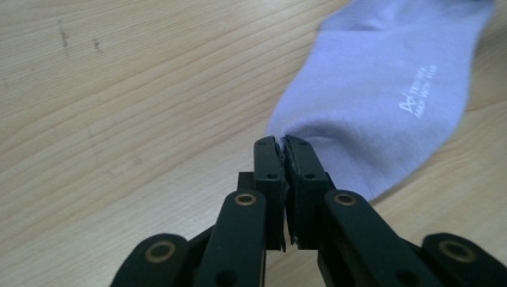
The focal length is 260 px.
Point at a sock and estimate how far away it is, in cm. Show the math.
Position in the image: (384, 90)
Edges: (317, 37), (459, 118)
Size in the image = sqrt((459 - 317)^2 + (118 - 37)^2) = 163 px
Real size: about 9.7 cm
Depth = focal length * real size / size in the image = 260 * 9.7 / 163 = 15.5 cm
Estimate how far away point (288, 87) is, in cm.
16.2
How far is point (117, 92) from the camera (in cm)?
17.0
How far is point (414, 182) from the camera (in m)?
0.141
